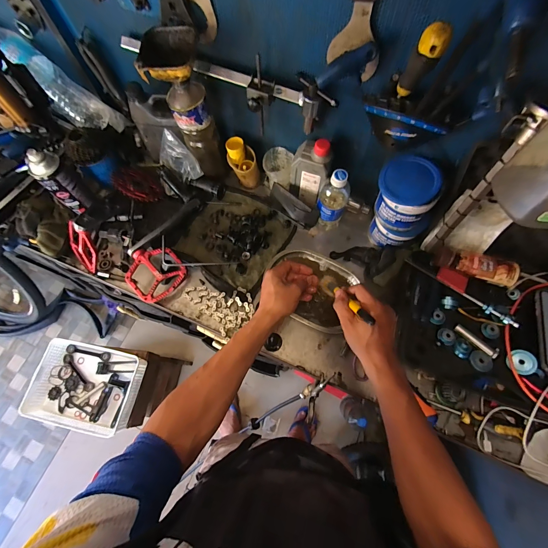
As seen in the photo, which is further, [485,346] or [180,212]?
[180,212]

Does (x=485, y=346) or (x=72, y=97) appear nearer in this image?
(x=485, y=346)

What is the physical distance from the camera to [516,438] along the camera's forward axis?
509mm

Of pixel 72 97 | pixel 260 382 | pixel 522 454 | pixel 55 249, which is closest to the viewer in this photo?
pixel 522 454

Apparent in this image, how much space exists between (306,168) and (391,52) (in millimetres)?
233

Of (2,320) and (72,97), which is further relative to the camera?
(2,320)

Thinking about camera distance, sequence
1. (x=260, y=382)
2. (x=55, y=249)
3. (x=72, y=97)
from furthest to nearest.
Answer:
(x=260, y=382) > (x=72, y=97) > (x=55, y=249)

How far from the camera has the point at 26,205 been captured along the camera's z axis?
65.7 cm

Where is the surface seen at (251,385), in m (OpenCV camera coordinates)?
(-0.106, 0.531, 1.395)

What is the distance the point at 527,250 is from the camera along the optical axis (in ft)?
1.932

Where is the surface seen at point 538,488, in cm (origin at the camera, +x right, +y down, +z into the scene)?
(55.7, 45.2, 61.5)

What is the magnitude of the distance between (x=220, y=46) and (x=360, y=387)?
0.671 metres

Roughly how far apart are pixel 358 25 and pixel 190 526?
61.4cm

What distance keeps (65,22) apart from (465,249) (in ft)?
3.070

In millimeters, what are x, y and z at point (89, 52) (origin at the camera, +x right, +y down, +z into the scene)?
(-392, -469, 619)

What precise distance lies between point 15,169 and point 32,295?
2.976ft

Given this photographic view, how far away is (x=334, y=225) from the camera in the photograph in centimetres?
70.3

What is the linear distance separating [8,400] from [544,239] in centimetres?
210.8

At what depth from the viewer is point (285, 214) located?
70.2 centimetres

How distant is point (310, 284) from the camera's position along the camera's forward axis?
1.825ft

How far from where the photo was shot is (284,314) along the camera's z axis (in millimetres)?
484

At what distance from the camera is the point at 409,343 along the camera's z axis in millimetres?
550

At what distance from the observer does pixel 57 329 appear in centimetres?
151.3
